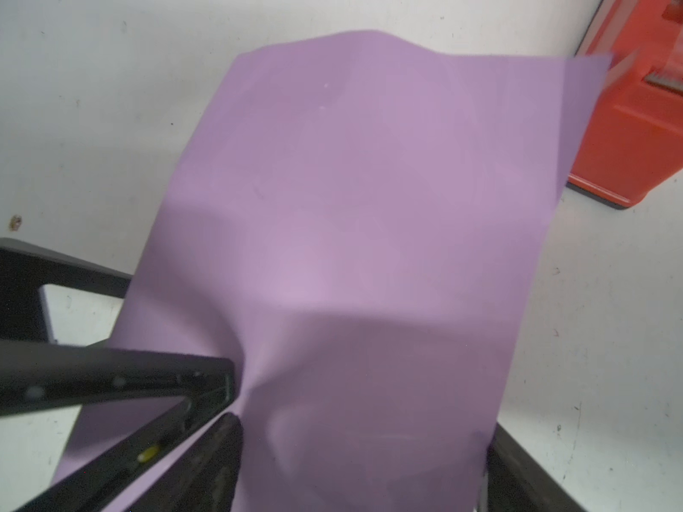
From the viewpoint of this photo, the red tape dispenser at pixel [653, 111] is 0.109 metres away.
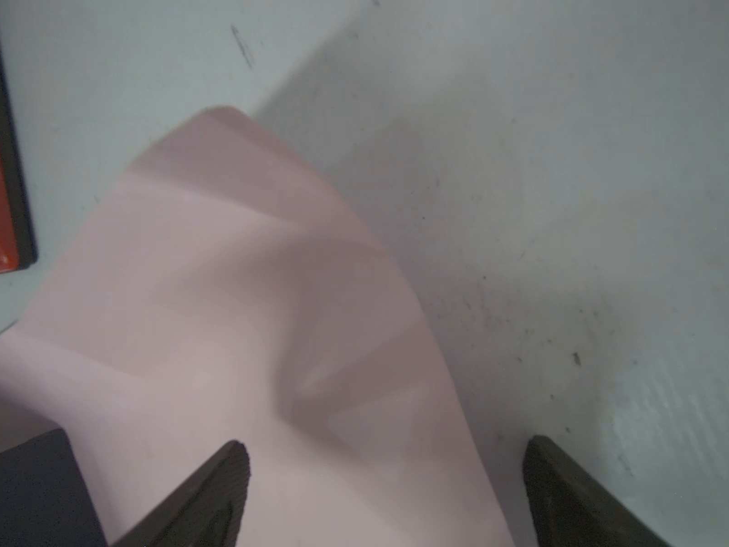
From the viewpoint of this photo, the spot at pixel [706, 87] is 0.072 metres away.
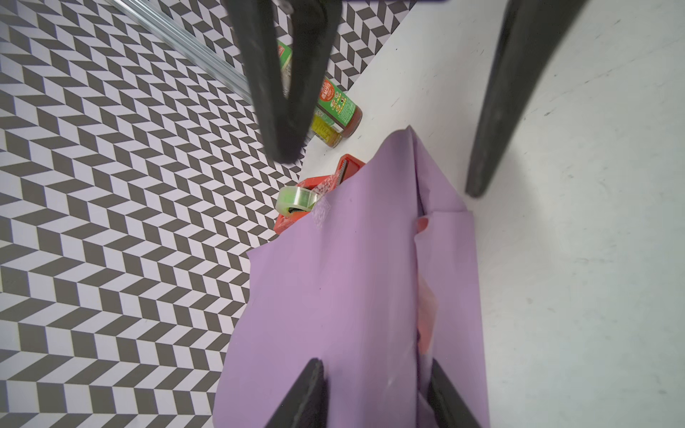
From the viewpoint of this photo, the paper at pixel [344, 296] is 0.107 metres away.
